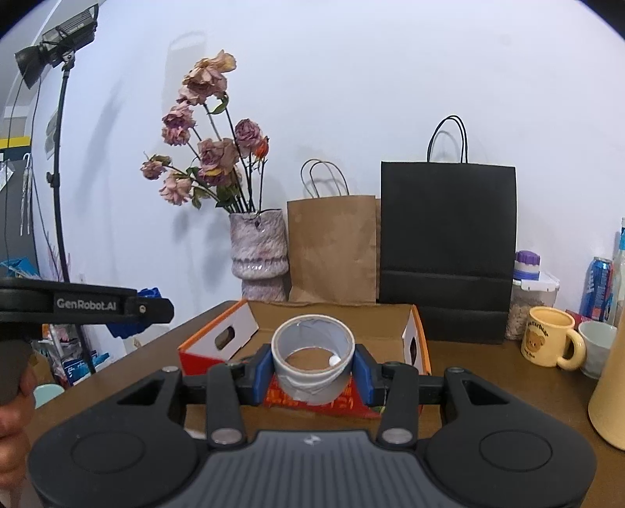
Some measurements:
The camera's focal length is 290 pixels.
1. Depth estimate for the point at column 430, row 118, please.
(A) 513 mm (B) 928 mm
A
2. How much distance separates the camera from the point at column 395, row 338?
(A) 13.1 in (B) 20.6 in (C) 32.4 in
B
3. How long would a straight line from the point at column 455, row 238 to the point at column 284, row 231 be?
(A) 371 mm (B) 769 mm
A
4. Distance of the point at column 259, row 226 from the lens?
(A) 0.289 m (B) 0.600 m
B
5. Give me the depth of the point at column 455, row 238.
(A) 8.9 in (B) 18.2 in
B
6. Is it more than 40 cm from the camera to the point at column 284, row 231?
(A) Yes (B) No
A
